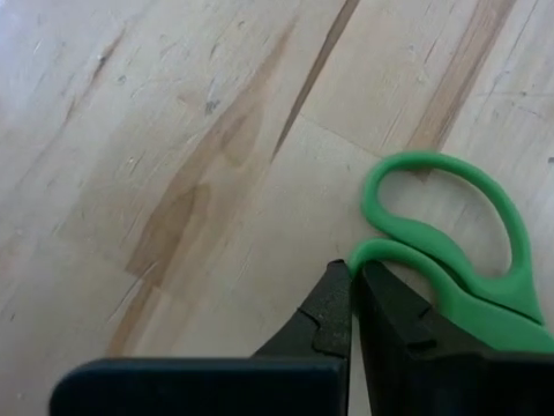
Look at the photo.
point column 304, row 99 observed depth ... 4.4 inches
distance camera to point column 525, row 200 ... 4.3 inches
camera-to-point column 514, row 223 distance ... 4.2 inches
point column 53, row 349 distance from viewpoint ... 4.3 inches
